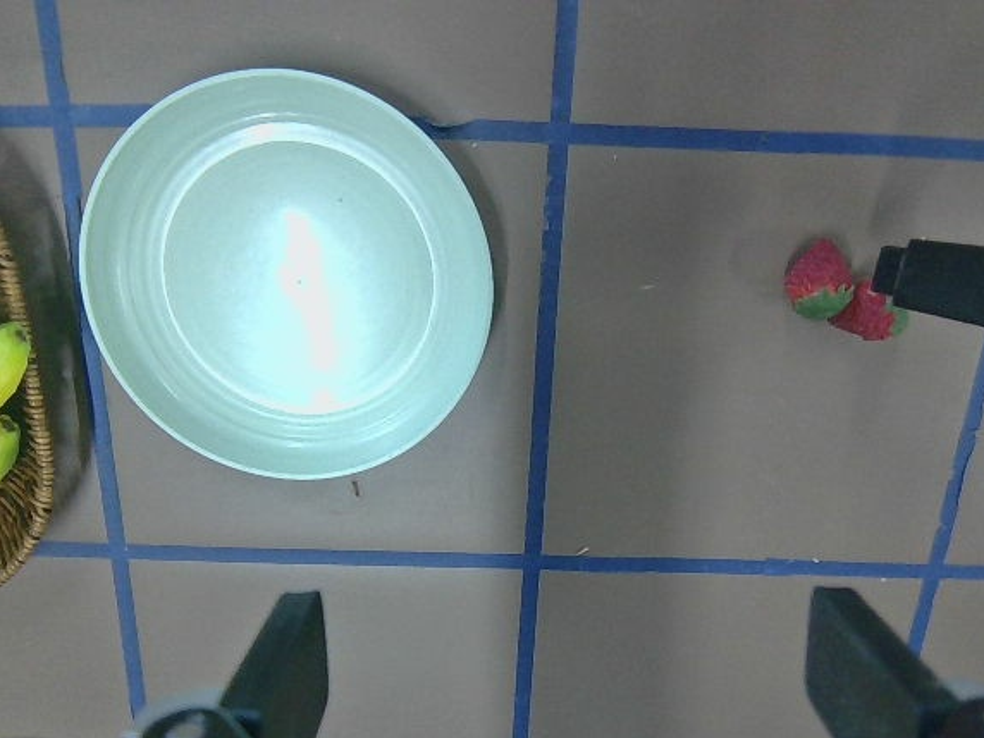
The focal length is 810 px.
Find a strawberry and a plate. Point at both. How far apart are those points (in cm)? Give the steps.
Strawberry: at (816, 282), depth ~ 38.9 cm
Plate: at (289, 282), depth ~ 40.3 cm
Gap across the image ~ 25.8 cm
Depth gap = 40.3 - 38.9 = 1.4 cm
Distance = sqrt(gap across the image**2 + depth gap**2) = sqrt(25.8**2 + 1.4**2) = 25.8 cm
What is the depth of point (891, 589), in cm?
48.0
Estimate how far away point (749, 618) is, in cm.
48.6
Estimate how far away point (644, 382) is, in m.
0.432
